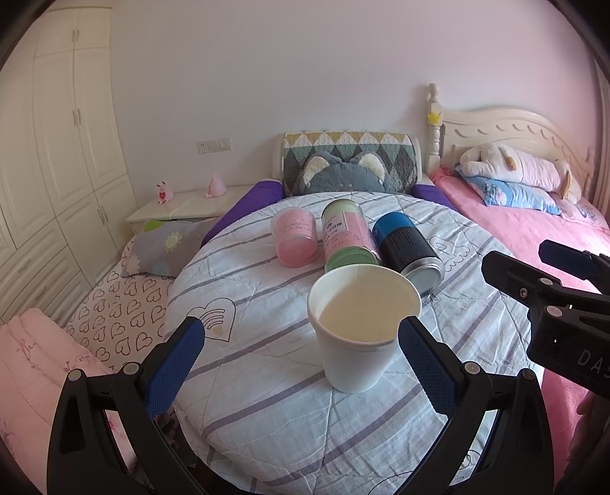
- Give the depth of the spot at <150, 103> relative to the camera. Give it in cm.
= 119.6
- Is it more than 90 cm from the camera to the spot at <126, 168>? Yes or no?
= yes
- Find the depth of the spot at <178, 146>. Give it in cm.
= 136.4
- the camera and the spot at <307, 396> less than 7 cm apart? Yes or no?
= no
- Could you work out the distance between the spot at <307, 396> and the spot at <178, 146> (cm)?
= 169.1
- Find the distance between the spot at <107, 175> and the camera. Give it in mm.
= 1340
